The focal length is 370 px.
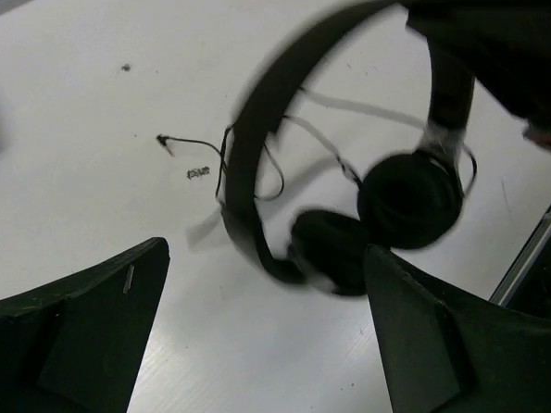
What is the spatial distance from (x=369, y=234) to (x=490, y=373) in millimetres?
173

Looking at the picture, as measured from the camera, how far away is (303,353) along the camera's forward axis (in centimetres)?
41.1

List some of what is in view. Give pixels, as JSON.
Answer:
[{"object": "thin black cable", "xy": [222, 156]}]

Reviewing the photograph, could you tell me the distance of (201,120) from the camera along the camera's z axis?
18.36 inches

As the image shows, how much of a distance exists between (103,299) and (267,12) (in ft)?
1.791

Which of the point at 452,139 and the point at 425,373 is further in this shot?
the point at 452,139

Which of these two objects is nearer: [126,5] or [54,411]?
[54,411]

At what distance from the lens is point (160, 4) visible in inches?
19.86

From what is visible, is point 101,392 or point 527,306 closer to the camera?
point 101,392

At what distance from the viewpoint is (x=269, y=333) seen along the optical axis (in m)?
0.409

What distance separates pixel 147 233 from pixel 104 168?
9.4 centimetres

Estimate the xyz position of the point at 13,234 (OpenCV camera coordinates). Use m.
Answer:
(-0.276, 0.030, 0.381)

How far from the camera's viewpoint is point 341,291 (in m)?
0.211

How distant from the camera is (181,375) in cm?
37.8

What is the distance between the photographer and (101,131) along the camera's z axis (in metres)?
0.434

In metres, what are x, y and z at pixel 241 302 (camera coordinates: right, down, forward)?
(-0.039, 0.109, 0.413)

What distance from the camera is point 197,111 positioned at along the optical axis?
0.469 meters

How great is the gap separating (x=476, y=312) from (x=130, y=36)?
0.527 meters
